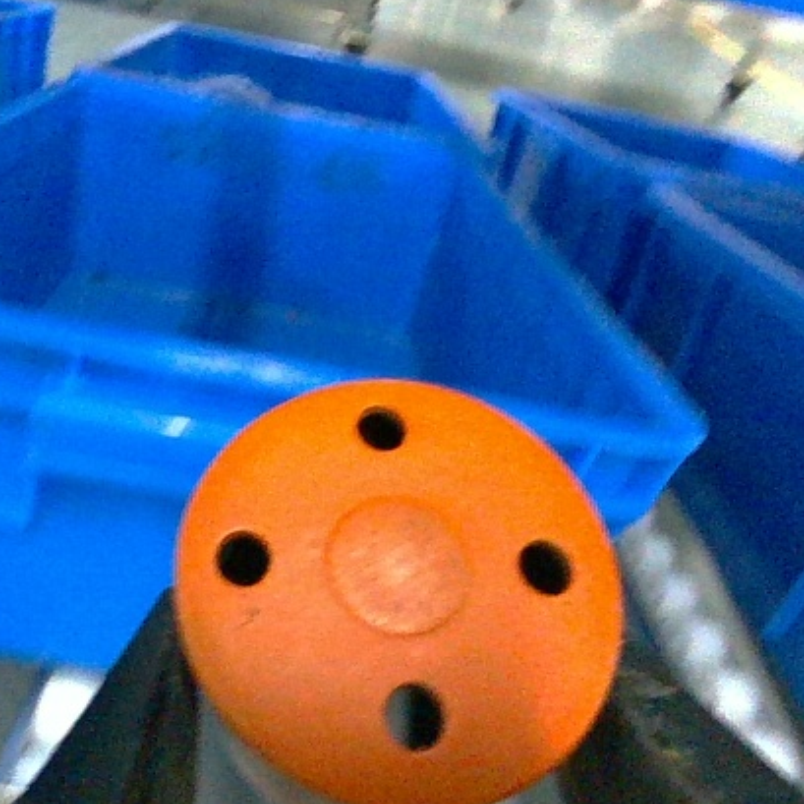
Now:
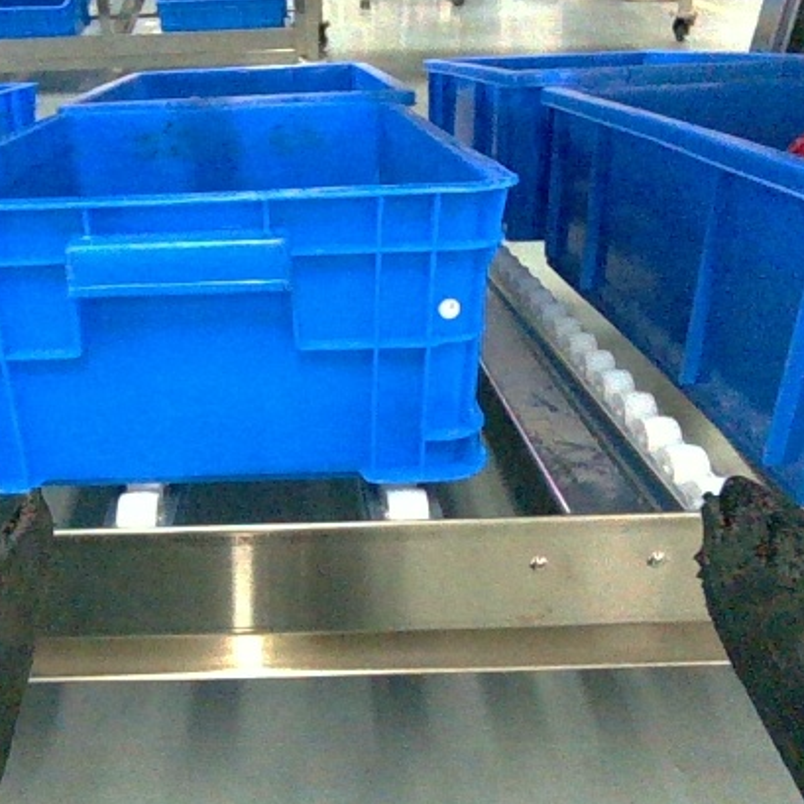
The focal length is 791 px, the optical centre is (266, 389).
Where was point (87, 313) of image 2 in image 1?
[48, 480]
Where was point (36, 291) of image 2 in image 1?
out of view
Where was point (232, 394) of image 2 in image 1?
hidden
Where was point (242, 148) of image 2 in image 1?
[285, 172]
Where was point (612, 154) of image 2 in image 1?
[726, 307]
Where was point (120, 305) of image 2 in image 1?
[100, 480]
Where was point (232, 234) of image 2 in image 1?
hidden
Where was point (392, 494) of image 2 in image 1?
hidden
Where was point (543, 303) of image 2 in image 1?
hidden
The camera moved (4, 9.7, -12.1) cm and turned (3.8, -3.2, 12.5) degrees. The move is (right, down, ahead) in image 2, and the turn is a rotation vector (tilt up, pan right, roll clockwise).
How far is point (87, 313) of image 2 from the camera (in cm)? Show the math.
In image 1: (48, 480)
Lens distortion: small
Without the rotation = (48, 480) rotated by (-3.8, 3.2, -12.5) degrees = (123, 572)
Shift in y = 572 - 313 = 259 px
Pixels from centre = 572 - 389 = 183 px
Depth = (focal length · move down - pixels from centre · move ahead) / shift = (791 · 9.7 - 183 · (-12.1)) / 259 = (7672.7 - (-2214.3)) / 259 = 9887 / 259 = 38.2 cm
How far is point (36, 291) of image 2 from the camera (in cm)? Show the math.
In image 1: out of view, so can't triangulate
Depth by eye ≈ 37.8 cm
